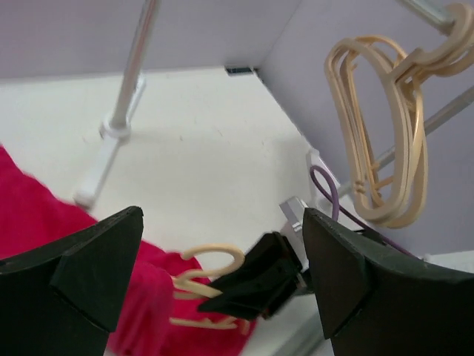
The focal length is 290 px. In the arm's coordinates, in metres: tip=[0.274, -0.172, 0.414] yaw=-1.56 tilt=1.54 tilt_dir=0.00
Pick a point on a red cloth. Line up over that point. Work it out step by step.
Red cloth: at (35, 219)
Where the gripper would land: (147, 306)
Gap right in the picture ≈ -0.176 m
Gap up in the picture ≈ 0.150 m
Picture right, in the arm's axes = (cos(yaw), sin(yaw)) = (cos(-1.56), sin(-1.56)) = (0.011, -1.000)
Picture up, in the arm's axes = (-sin(yaw), cos(yaw)) = (1.000, 0.011)
Move = gap right × picture right + gap up × picture up = -0.176 × (0.011, -1.000) + 0.150 × (1.000, 0.011) = (0.148, 0.178) m
Target = tip + move = (0.274, -0.172) + (0.148, 0.178) = (0.422, 0.006) m
Length of the move = √(0.148² + 0.178²) = 0.231 m
Already lined up (within 0.02 m)? 0.231 ≥ 0.02, so no
